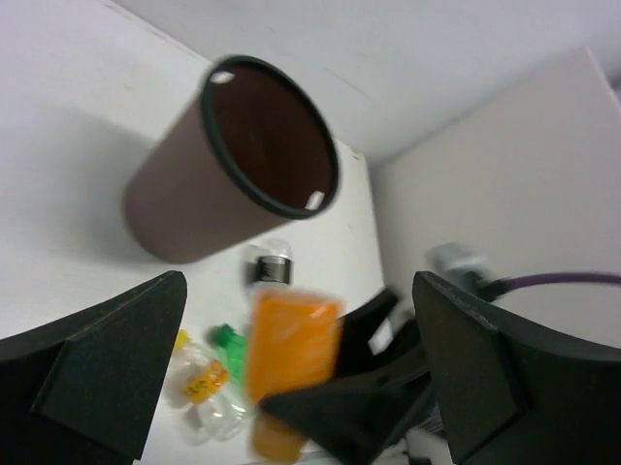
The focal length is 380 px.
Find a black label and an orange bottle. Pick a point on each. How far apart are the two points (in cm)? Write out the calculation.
Black label: pixel (273, 268), depth: about 60.1 cm
Orange bottle: pixel (296, 326), depth: about 24.5 cm
Difference across the image: about 5.3 cm
Depth difference = 60.1 - 24.5 = 35.6 cm
Distance = sqrt(difference across the image^2 + depth difference^2) = sqrt(5.3^2 + 35.6^2) = 36.0 cm
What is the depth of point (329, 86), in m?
0.815
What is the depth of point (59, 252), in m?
0.435
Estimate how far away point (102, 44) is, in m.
0.568
